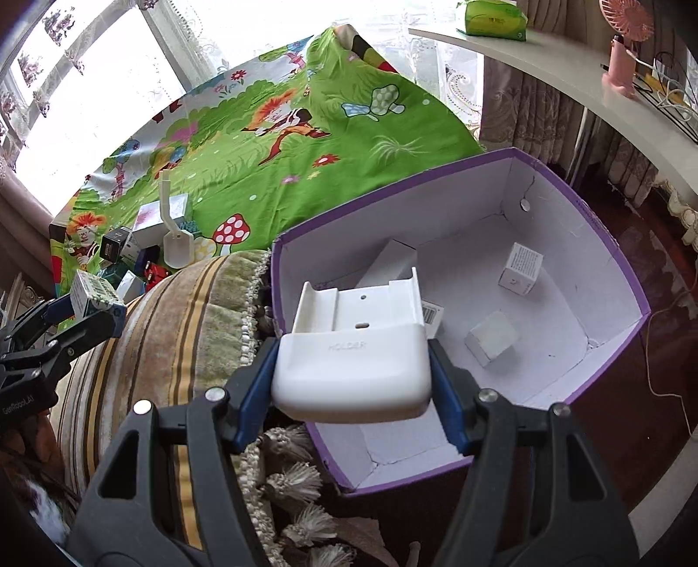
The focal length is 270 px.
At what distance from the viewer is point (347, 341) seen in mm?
99

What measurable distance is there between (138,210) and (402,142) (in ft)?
1.899

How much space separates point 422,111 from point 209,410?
0.376 m

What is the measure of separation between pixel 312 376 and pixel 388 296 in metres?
0.053

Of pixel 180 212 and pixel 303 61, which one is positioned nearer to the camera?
pixel 180 212

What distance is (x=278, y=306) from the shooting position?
220 mm

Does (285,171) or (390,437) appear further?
(285,171)

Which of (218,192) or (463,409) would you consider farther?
(218,192)

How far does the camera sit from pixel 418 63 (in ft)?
1.970

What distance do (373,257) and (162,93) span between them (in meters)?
0.792

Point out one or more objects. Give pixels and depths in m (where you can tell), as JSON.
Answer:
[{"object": "white plastic holder", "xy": [353, 350], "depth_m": 0.096}, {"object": "purple box", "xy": [580, 205]}]

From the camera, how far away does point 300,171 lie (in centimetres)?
32.6

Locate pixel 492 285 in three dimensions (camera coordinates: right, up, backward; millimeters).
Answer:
(168, -17, -292)

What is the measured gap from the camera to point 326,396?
0.286ft

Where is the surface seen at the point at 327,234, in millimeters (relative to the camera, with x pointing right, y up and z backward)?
(-27, 38, -276)

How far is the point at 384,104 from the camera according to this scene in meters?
0.337

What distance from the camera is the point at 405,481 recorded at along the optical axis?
0.129 m

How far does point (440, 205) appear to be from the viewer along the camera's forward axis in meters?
0.294
